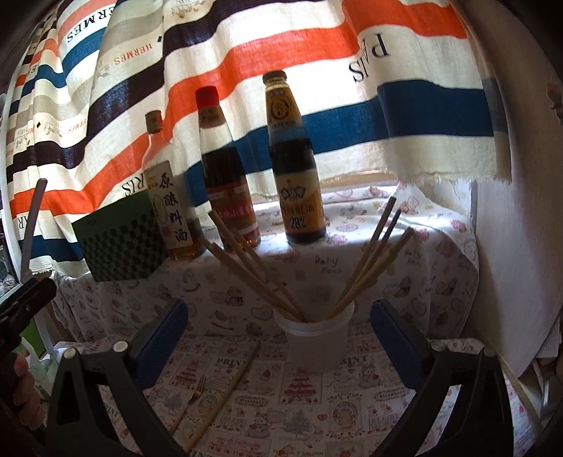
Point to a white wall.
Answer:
(510, 264)

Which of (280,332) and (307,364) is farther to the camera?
(280,332)

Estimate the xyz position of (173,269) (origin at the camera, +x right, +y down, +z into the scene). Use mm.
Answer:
(-169, 51, 311)

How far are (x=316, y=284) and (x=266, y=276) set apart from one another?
0.07 metres

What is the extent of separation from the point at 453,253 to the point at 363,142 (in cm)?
22.3

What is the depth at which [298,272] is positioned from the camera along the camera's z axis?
0.29 meters

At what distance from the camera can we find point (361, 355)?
0.26 m

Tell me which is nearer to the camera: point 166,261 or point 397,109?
point 397,109

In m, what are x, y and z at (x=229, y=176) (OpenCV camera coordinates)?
(-0.069, -0.085, 0.287)

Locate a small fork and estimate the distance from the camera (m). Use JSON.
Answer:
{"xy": [192, 401], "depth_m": 0.216}

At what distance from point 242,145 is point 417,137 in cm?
24.4

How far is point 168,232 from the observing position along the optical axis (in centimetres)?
31.9

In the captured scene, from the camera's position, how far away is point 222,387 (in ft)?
0.79

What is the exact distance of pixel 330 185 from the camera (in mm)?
401

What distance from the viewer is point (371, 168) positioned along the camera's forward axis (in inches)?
11.85

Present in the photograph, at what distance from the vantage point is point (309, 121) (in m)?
0.28

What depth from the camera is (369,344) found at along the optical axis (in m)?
0.27

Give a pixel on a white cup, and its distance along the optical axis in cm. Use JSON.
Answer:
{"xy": [314, 339], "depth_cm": 21.4}

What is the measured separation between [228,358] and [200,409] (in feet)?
0.34

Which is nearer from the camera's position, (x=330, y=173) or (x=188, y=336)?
(x=330, y=173)
